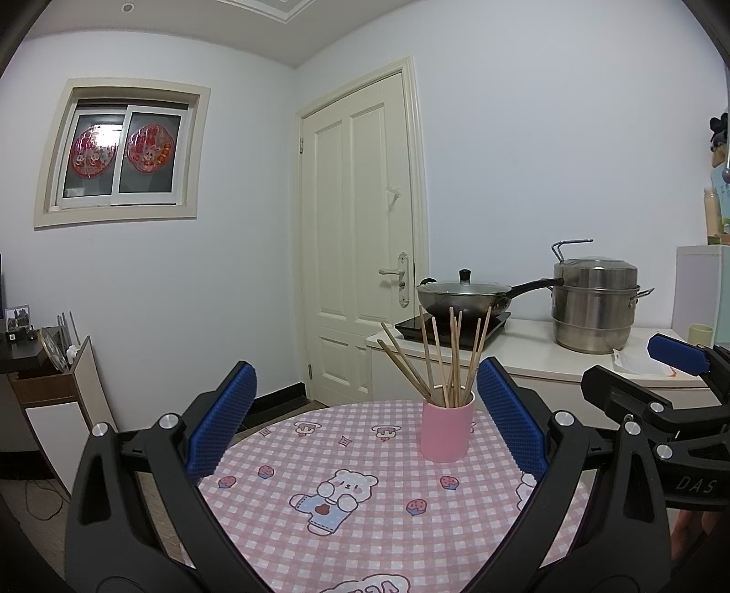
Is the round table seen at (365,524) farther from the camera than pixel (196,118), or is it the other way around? pixel (196,118)
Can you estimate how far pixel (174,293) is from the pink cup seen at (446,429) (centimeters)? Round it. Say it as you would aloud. one hundred forty-seven centimetres
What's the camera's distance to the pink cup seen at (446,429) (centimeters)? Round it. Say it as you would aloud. thirty-six centimetres
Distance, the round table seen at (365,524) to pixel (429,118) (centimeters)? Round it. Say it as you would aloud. one hundred forty centimetres
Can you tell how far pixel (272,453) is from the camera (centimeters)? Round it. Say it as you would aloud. thirty-nine centimetres
